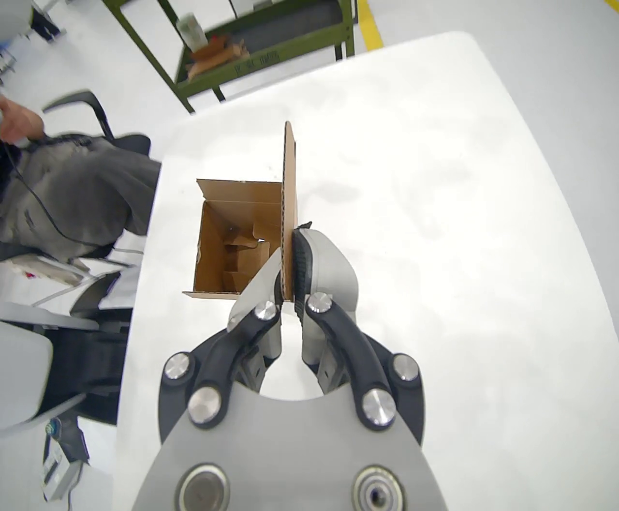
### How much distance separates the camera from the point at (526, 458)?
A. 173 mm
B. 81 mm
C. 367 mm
A.

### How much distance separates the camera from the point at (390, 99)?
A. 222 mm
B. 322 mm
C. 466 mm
B.

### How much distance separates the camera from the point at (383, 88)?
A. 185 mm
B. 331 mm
B.

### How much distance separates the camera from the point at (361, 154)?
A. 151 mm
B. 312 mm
B.

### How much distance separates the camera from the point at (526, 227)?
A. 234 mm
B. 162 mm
A.

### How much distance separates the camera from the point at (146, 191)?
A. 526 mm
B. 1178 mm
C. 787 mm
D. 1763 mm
A.

